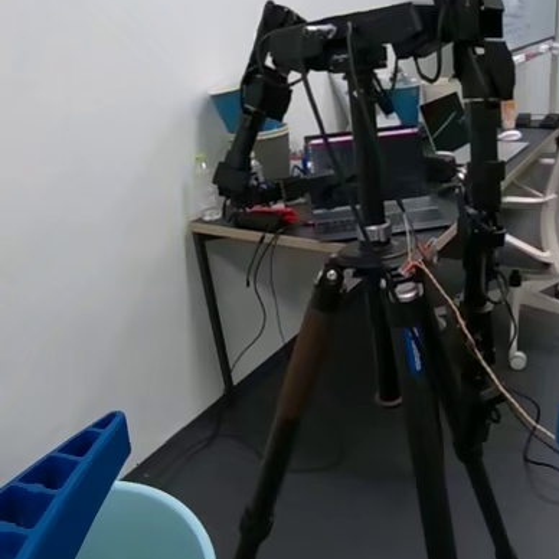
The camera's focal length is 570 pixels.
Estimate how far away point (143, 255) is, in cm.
164.2
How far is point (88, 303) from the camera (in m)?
1.509
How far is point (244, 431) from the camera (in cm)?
188.1
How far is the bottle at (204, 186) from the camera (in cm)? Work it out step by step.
Physical span ≈ 21.1 cm
Edges: (200, 154), (209, 221)
Span in the image = √((209 − 200)² + (221 − 154)²) = 68 px
Distance = focal length × physical span / span in the image = 570 × 21.1 / 68 = 176.9 cm
